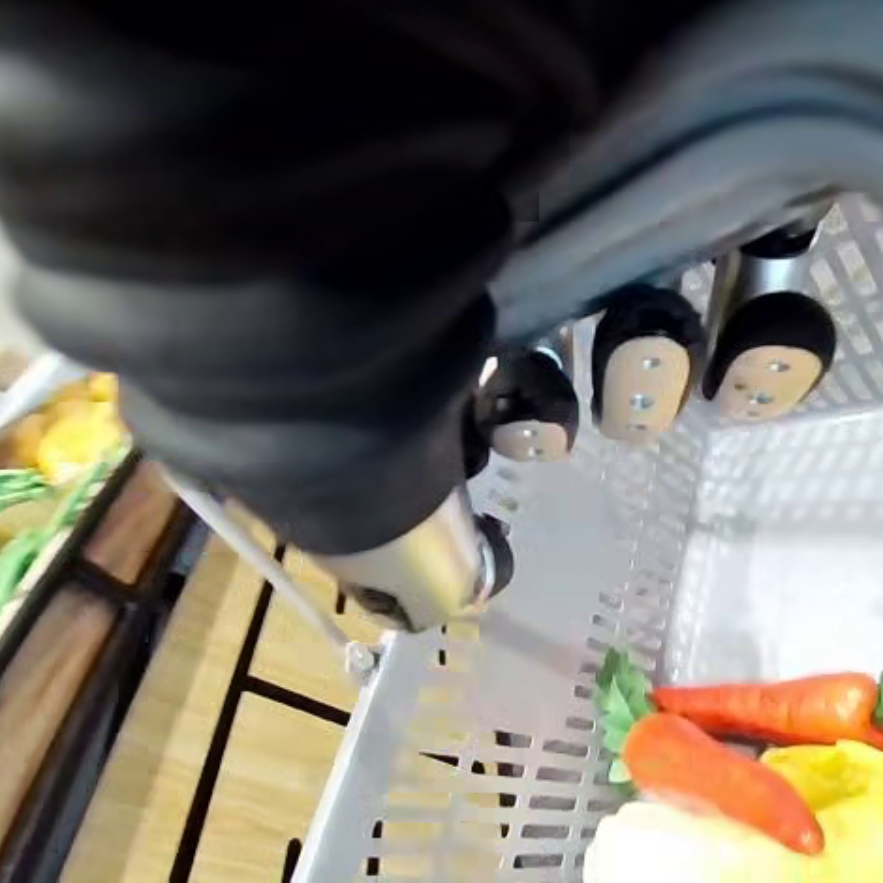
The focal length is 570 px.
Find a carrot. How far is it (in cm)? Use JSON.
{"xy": [829, 709], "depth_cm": 24.6}
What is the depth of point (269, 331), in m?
0.051
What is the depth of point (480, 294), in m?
0.064
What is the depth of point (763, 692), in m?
0.272
